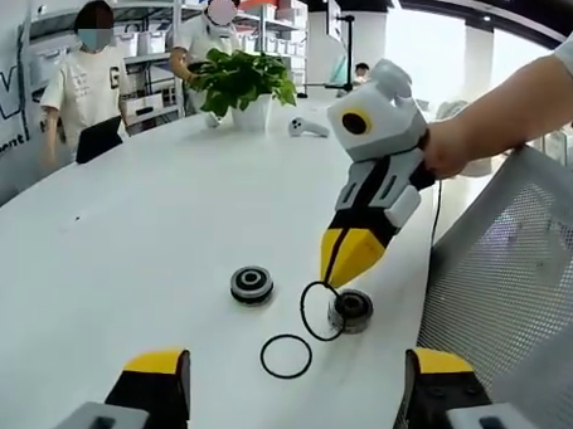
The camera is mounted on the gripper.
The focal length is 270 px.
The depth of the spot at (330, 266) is 0.20 m.
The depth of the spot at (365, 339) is 0.21 m.
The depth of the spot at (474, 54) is 3.45 m.
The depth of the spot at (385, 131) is 0.20 m.
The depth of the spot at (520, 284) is 0.16 m.
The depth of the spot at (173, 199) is 0.46 m.
